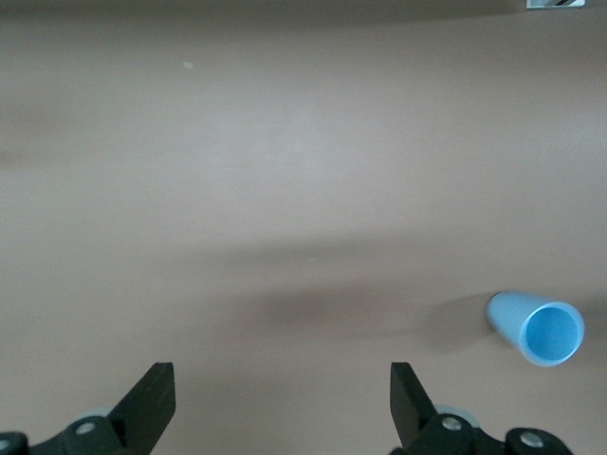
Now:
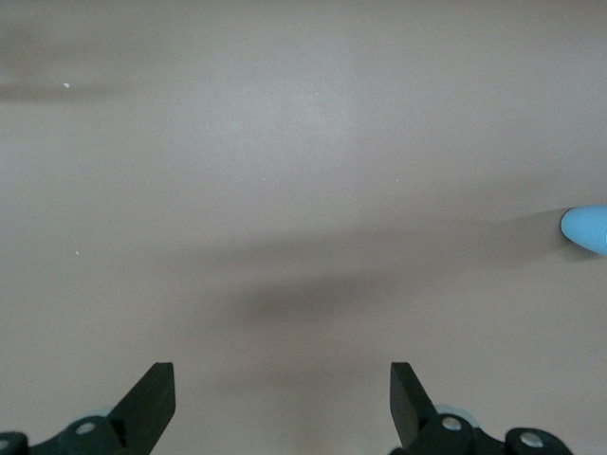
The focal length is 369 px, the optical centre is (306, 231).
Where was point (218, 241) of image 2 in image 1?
[118, 318]
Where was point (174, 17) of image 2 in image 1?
[74, 89]
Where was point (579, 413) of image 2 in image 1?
out of view
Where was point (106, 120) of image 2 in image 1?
[0, 190]
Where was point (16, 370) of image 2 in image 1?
out of view
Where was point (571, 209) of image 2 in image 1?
[497, 293]
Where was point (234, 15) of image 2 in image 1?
[138, 90]
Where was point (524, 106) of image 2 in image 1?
[442, 190]
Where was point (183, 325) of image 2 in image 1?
[79, 406]
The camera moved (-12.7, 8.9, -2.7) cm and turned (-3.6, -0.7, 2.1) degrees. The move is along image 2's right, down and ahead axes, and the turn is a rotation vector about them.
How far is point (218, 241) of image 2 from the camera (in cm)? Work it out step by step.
Same point in image 1: (118, 318)
Lens distortion: small
Without the rotation = (118, 318) rotated by (3.6, 0.7, -2.1) degrees = (129, 300)
Shift in x = 129 - 218 = -89 px
Pixels from centre = 129 - 306 = -177 px
Depth = (focal length * move right - pixels from centre * move ahead) / shift = (369 * (-12.7) - (-177) * (-2.7)) / (-89) = (-4686.3 - 477.9) / (-89) = -5164.2 / (-89) = 58.0 cm
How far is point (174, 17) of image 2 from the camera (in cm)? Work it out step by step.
Same point in image 1: (74, 89)
Lens distortion: small
Without the rotation = (74, 89) rotated by (3.6, 0.7, -2.1) degrees = (69, 72)
Shift in x = 69 - 174 = -105 px
Pixels from centre = 69 - 306 = -237 px
Depth = (focal length * move right - pixels from centre * move ahead) / shift = (369 * (-12.7) - (-237) * (-2.7)) / (-105) = (-4686.3 - 639.9) / (-105) = -5326.2 / (-105) = 50.7 cm
